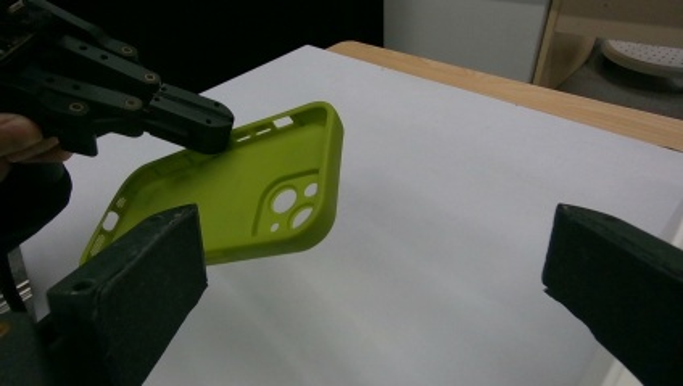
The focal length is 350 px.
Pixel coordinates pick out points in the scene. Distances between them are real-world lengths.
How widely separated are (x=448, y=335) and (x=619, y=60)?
188.2 centimetres

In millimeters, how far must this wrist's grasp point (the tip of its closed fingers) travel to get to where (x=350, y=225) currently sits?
197

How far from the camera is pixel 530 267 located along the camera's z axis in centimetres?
25.4

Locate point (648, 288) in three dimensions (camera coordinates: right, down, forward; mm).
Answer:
(58, 18, 66)

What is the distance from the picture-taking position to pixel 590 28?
1.192 m

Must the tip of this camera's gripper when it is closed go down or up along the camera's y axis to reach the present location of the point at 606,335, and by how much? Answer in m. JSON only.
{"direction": "down", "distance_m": 0.025}

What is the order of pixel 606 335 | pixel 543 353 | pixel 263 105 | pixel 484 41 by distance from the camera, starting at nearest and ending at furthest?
pixel 606 335 → pixel 543 353 → pixel 263 105 → pixel 484 41

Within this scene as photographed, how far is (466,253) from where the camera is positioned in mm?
271

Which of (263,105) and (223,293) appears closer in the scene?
(223,293)

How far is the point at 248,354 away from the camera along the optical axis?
0.234m

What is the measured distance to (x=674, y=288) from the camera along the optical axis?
0.061m

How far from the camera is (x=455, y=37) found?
1483 millimetres

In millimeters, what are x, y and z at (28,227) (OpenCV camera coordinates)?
(-192, 22, 213)

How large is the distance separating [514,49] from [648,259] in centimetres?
156.2

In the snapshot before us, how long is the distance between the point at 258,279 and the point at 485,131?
284 mm

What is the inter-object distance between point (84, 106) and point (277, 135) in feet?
0.289

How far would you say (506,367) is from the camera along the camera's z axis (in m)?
0.206

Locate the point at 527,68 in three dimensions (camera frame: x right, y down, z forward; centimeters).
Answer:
(74.5, -49.6, 138.8)

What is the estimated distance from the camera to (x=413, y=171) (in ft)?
1.154

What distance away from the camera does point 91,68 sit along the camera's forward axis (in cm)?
17.7

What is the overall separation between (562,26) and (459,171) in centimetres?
127.5

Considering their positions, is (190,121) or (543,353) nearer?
(190,121)

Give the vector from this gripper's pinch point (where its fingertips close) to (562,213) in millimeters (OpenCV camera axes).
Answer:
(46, -1, -27)

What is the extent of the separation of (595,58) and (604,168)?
1.860m

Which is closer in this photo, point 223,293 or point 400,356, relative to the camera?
point 400,356

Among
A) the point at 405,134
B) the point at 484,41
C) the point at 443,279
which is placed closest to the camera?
the point at 443,279

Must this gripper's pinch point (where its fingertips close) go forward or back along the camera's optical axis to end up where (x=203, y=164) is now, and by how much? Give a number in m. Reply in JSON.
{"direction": "forward", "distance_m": 0.089}
